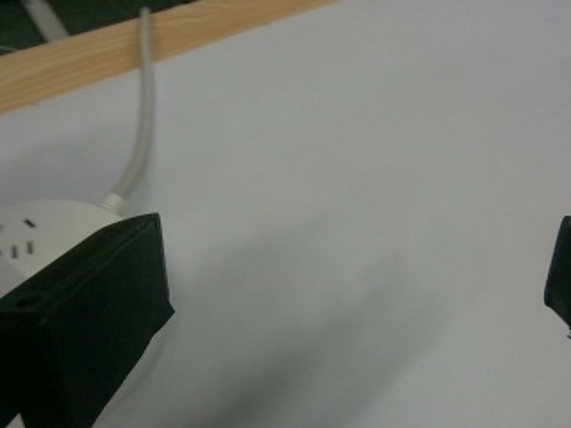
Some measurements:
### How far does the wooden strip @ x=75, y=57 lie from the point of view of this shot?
About 0.349 metres.

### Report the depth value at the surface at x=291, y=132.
About 0.287 metres.

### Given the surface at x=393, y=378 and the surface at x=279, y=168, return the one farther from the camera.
The surface at x=279, y=168.

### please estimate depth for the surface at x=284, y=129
About 0.288 metres.

